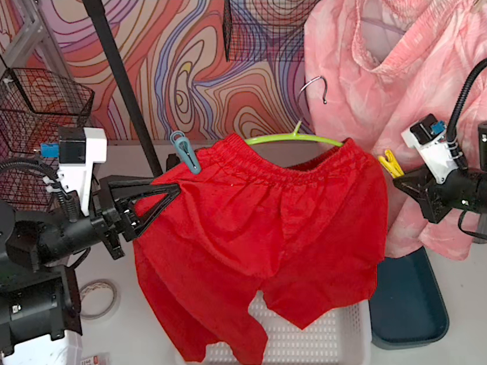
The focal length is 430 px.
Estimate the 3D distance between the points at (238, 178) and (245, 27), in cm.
59.0
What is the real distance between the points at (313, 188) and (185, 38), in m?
0.602
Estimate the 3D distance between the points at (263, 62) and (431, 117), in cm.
58.6
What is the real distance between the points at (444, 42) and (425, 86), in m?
0.066
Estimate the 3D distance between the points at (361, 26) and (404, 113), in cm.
18.2
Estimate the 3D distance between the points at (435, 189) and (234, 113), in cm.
70.7
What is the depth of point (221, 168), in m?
0.532
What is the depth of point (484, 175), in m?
0.566
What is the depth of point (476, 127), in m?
0.539
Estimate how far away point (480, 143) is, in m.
0.534
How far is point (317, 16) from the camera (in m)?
0.790
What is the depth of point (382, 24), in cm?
73.3
